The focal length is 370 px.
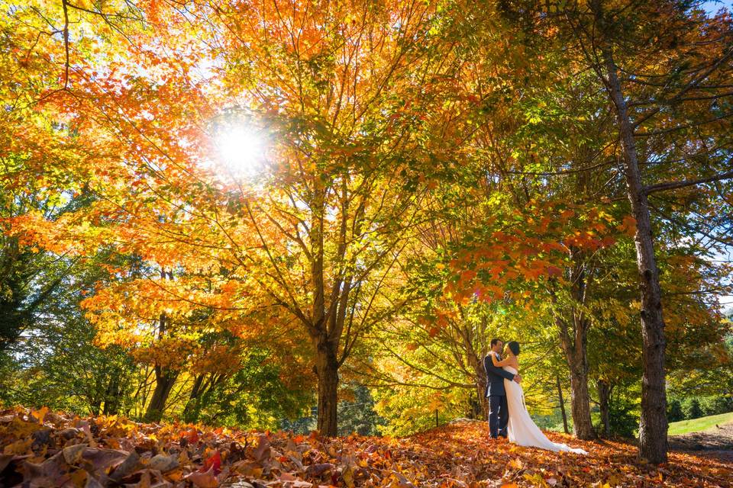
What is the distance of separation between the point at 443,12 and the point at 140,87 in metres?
4.43

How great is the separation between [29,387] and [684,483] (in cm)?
2073

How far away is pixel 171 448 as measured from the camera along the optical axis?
2.09 meters

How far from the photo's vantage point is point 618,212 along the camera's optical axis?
5.82 m

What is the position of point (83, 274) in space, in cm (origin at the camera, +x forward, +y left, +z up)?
(1595, 1215, -133)

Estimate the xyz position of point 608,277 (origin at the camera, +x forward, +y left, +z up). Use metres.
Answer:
(10.29, -6.71, -0.94)

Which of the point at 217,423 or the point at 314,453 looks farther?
the point at 217,423

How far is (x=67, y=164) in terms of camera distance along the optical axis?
5625mm

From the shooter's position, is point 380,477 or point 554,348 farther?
point 554,348

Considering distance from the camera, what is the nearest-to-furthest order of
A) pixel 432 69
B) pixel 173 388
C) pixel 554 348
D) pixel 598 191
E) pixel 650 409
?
pixel 650 409 < pixel 432 69 < pixel 598 191 < pixel 554 348 < pixel 173 388

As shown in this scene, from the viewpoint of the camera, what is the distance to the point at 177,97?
5.73 meters

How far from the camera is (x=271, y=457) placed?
2.22 metres

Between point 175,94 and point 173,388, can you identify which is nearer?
point 175,94

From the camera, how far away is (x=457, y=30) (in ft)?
15.7

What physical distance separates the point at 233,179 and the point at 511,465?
192 inches

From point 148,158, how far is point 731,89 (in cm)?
990

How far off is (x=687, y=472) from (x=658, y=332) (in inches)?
70.1

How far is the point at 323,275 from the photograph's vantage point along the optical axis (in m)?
6.71

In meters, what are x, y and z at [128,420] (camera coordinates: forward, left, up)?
(3.15, 2.01, -1.50)

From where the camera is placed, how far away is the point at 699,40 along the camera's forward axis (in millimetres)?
6363

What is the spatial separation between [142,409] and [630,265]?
18.1m

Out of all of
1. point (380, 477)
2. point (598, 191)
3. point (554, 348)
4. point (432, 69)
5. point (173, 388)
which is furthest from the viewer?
point (173, 388)

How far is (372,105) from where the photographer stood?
537 centimetres
